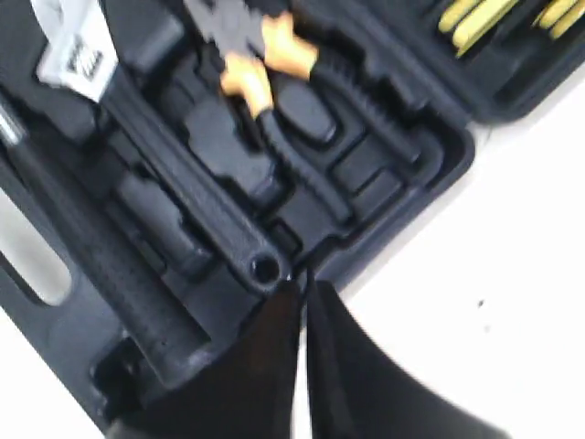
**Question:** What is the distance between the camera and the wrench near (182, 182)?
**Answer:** 0.21 m or so.

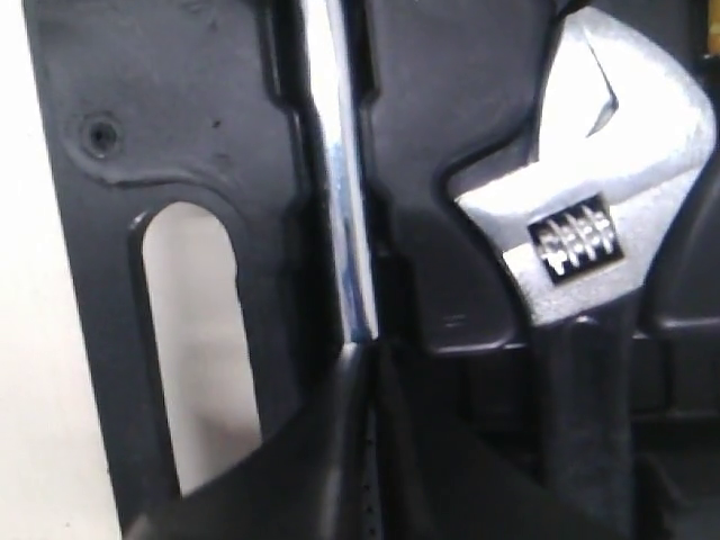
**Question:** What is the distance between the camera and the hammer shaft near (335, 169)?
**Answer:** 0.12 m or so.

